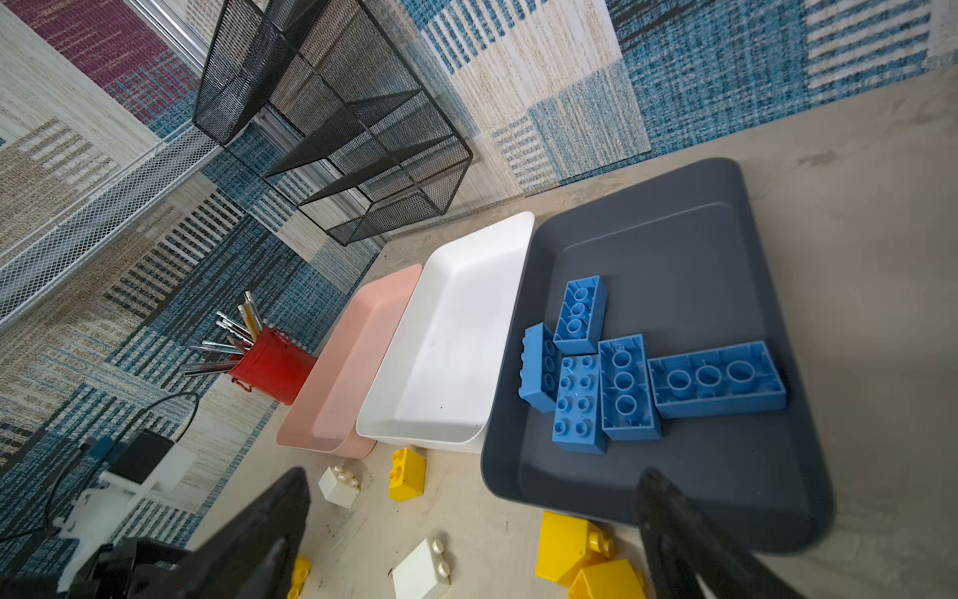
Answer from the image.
Prompt: For the dark grey tray at <666, 238> and the yellow lego at <577, 545>, which is farther from the gripper's fingertips?
Response: The dark grey tray

Prompt: Which is closer to the robot gripper's fingertips: the white tray at <427, 406>, or the yellow brick at <603, 581>?
Response: The yellow brick

